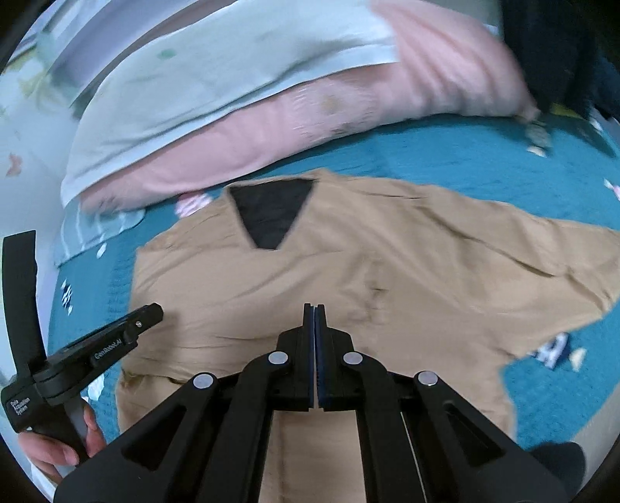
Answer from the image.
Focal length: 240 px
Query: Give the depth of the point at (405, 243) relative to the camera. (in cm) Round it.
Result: 25 centimetres
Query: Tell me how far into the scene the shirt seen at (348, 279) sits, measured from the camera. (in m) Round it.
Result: 0.24 metres
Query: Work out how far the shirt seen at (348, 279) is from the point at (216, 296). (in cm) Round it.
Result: 16 centimetres
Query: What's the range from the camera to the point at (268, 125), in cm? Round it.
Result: 33 centimetres
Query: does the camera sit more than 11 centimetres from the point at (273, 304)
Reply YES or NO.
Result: YES
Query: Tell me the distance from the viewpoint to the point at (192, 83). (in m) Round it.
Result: 0.28 metres
